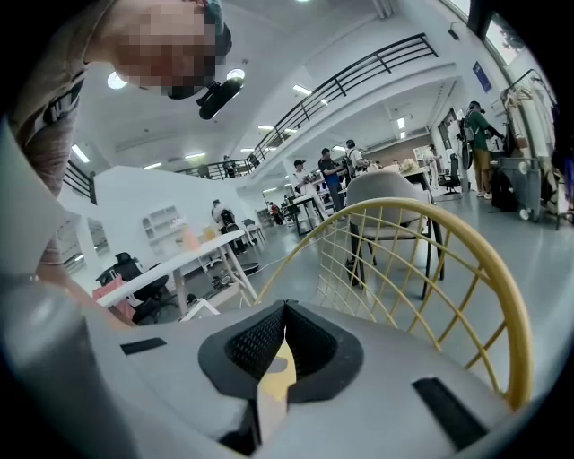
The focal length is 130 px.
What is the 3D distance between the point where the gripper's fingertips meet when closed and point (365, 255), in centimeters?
141.4

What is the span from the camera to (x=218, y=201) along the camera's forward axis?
3051 mm

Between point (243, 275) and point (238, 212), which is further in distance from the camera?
point (238, 212)

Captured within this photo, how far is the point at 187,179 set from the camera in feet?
9.525

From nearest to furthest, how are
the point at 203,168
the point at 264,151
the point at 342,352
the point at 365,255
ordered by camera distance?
the point at 342,352
the point at 365,255
the point at 203,168
the point at 264,151

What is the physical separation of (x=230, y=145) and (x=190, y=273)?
6.469 meters

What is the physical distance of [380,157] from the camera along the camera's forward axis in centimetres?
591.0

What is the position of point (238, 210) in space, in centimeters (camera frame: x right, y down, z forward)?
(-149.2, -65.7, 389.1)

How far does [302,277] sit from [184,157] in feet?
25.912

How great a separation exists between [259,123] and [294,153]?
3.388 metres

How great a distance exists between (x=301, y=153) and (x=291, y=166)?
59.1cm

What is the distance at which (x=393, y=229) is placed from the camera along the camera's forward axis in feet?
2.262

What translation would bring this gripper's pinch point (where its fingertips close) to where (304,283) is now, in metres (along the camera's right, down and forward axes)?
(0.170, 0.451, 1.151)

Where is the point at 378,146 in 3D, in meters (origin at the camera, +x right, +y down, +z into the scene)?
(4.752, -4.506, 5.603)

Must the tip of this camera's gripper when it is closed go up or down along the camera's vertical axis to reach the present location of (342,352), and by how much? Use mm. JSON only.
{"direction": "down", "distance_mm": 32}

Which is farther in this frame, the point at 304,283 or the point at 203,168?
the point at 203,168

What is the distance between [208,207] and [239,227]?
1.013 m

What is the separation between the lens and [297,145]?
363.1cm

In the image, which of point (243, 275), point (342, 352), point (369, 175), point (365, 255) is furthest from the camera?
point (365, 255)

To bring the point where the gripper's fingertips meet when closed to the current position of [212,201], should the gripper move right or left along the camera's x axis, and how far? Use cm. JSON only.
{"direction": "left", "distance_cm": 206.6}

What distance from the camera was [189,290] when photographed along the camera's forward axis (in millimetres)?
1904

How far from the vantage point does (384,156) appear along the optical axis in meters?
5.776

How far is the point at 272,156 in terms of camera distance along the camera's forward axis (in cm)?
428.1

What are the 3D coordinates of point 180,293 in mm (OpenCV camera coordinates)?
(-558, 322, 557)

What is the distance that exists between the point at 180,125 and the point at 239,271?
647.8 centimetres

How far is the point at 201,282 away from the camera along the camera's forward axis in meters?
2.107
